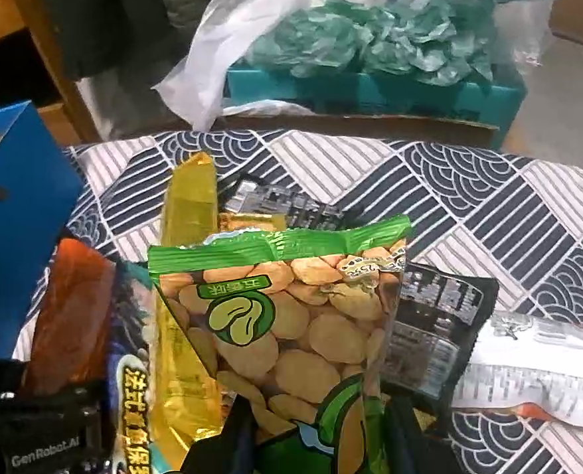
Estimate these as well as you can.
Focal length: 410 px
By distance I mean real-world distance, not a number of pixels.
[INFO] range the point at 289,395 to the point at 195,78: 455 mm
[INFO] measured depth of the point at 195,78: 469 mm
[INFO] depth to the green bag at pixel 299,366: 100 mm
[INFO] line length the point at 462,258 to the point at 465,370: 104 mm
